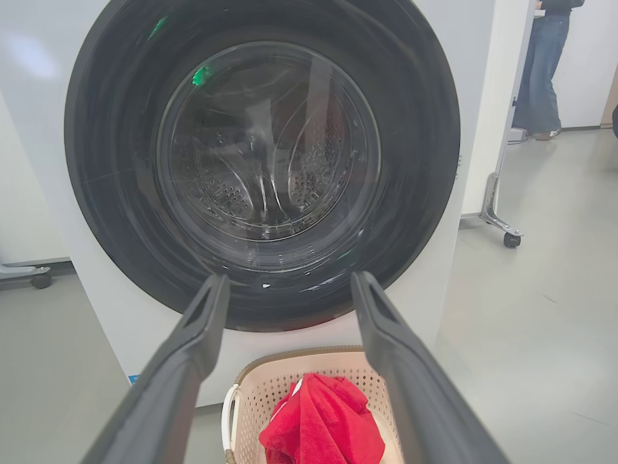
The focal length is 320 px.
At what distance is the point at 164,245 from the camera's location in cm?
41.1

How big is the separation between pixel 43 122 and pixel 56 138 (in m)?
0.022

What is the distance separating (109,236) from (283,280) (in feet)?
0.793

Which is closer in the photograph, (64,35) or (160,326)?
(64,35)

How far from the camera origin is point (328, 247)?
472 mm

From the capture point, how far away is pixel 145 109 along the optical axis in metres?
0.366

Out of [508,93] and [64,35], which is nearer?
[64,35]

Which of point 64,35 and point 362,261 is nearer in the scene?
point 64,35

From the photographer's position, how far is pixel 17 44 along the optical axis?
0.313 meters

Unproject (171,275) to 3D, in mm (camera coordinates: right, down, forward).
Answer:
(-190, 60, 422)

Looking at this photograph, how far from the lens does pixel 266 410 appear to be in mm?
517

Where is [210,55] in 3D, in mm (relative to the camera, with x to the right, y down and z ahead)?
(-116, -208, 369)

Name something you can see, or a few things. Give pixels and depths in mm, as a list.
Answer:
- basket (259,399): 511 mm

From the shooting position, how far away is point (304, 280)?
18.46 inches

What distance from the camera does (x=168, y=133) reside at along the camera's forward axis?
0.390m

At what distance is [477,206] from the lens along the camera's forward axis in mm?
1281

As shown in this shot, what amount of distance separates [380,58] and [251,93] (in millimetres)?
162

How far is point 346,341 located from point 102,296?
41.8 cm
